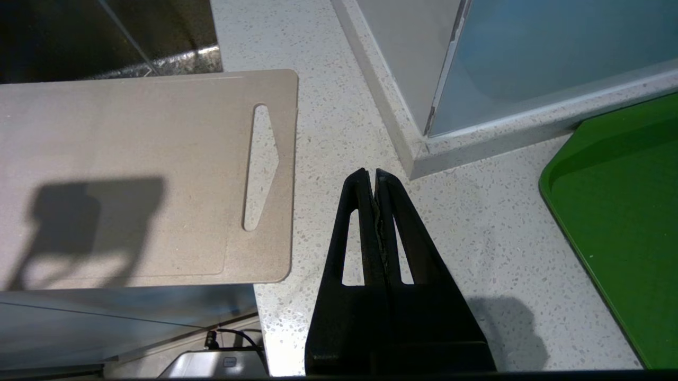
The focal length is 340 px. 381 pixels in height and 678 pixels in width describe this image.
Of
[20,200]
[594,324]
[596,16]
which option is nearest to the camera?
[596,16]

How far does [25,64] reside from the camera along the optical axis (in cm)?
68.3

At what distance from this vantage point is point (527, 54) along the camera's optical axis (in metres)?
0.24

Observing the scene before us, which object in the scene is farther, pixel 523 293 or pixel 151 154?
pixel 151 154

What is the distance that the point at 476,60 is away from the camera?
0.763 ft

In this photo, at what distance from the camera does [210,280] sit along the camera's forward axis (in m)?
0.33

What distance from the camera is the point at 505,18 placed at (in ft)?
0.67

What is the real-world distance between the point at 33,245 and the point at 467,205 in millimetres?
443

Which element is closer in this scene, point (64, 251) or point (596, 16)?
point (596, 16)

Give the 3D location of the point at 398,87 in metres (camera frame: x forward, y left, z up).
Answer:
(0.342, -0.058, 0.104)

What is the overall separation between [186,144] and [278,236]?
0.16 metres

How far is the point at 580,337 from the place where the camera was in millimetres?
279

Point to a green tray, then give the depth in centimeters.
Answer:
[619, 212], 32.3 centimeters

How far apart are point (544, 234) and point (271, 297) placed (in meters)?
0.26

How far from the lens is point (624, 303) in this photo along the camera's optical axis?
0.28 metres

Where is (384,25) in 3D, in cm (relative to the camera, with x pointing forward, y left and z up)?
(32.7, -4.3, 15.9)

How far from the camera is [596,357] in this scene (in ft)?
0.89

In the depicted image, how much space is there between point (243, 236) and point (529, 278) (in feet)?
0.89
